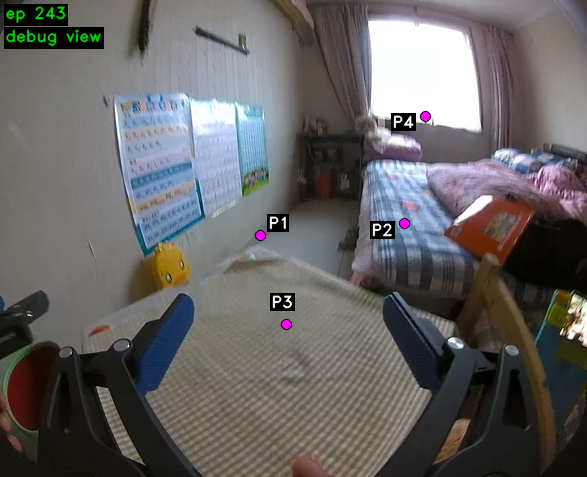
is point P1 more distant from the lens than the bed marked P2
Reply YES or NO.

YES

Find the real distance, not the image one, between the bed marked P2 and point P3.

468 mm

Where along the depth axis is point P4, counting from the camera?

2067 mm

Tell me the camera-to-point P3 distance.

389 mm

